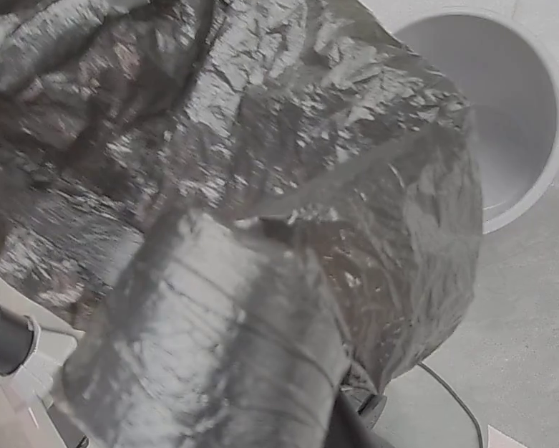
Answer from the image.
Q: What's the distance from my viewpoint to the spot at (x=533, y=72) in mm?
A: 281 millimetres
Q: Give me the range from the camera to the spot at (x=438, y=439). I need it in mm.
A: 533 millimetres
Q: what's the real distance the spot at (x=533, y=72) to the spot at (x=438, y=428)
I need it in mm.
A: 532 millimetres
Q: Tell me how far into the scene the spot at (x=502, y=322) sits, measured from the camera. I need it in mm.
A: 479 millimetres
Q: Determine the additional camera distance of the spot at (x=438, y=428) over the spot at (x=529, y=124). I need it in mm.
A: 162 millimetres
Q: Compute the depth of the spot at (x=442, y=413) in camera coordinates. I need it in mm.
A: 532 millimetres
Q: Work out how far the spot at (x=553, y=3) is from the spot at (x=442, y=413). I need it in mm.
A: 647 millimetres
